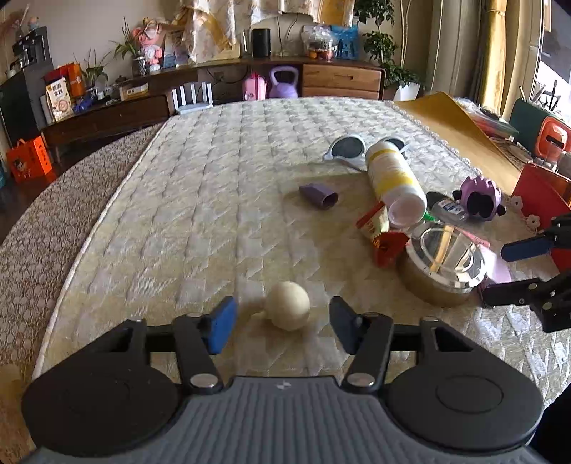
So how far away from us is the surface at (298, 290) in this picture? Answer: 164 mm
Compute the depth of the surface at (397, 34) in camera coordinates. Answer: 1279 mm
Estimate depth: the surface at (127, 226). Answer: 240 mm
